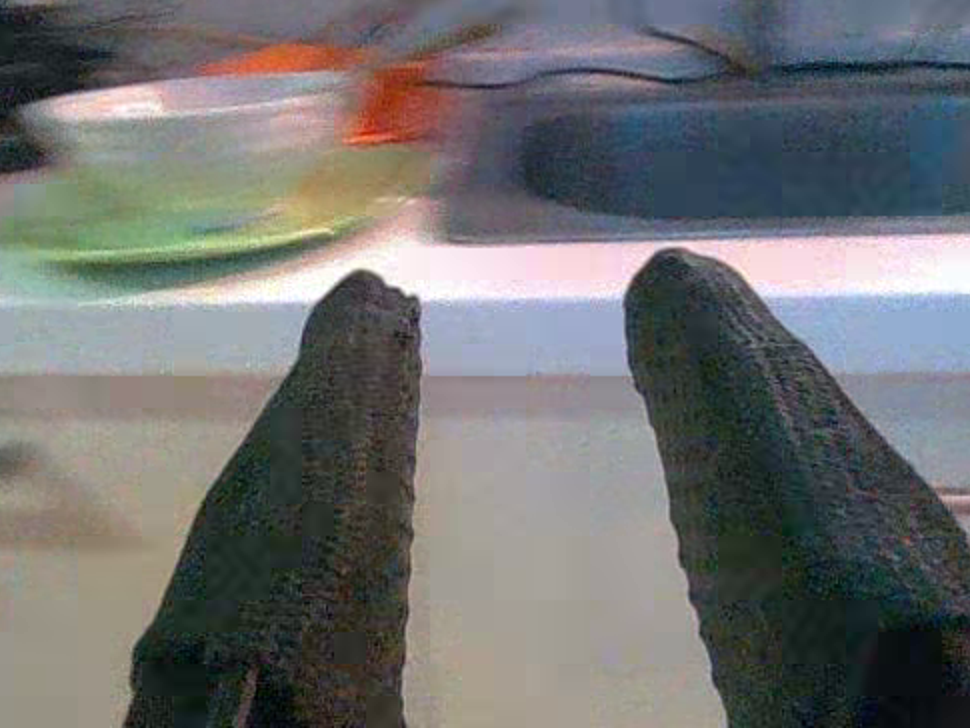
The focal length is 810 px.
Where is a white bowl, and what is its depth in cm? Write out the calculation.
Position in the image: (193, 157)
Edges: (50, 152), (339, 131)
Span in pixels = √((339 - 50)² + (152 - 131)²) = 290 px
Real span ≈ 13.6 cm
Distance from the camera = focal length · real span / span in pixels = 810 · 13.6 / 290 = 38.0 cm
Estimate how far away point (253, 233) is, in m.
0.405
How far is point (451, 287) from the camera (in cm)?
33.3
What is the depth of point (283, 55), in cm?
68.7
